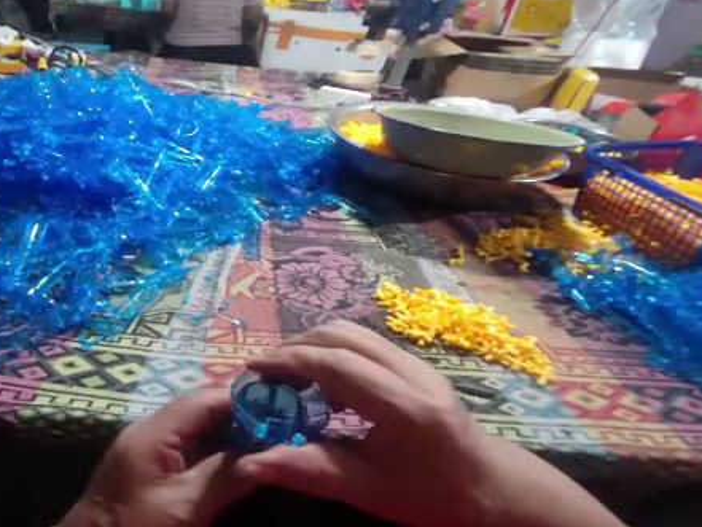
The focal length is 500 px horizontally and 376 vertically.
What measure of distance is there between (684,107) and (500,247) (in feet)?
1.647

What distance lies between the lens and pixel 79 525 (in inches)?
8.38

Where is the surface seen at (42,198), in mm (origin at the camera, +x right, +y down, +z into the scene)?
(-348, -98, 502)

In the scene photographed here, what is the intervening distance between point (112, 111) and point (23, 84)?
116mm

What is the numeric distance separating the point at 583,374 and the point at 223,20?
7.470ft

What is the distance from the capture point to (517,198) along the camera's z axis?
0.902m

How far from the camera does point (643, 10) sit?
1.449m

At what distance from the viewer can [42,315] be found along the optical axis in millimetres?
383

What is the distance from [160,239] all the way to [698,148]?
77.8 cm

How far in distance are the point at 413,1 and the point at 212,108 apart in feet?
2.164

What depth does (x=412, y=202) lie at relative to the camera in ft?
2.562

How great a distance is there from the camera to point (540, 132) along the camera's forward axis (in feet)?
2.316

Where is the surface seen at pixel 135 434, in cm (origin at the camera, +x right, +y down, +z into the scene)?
(-9.9, 10.7, 22.5)

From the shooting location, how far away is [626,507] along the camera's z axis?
470 mm

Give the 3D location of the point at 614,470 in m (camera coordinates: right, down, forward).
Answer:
(0.176, 0.194, 0.445)

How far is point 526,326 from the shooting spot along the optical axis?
0.578 m

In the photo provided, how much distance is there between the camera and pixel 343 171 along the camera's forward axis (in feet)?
2.580
